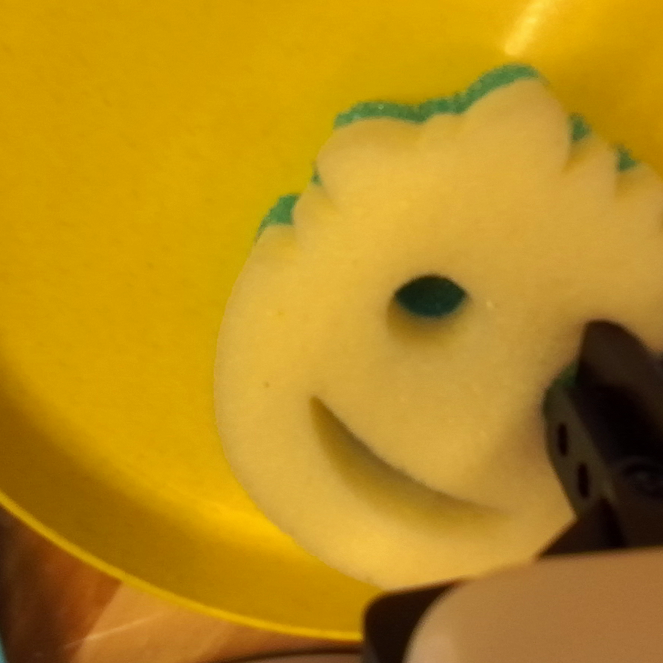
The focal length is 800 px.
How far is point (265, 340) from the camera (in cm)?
14.8
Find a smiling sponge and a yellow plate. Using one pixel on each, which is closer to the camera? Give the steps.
Smiling sponge: at (476, 232), depth ≈ 13.7 cm
Yellow plate: at (49, 142), depth ≈ 16.6 cm
Compare the depths: 13.7 < 16.6
Closer to the camera: smiling sponge
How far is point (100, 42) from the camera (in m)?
0.157
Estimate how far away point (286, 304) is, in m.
0.145
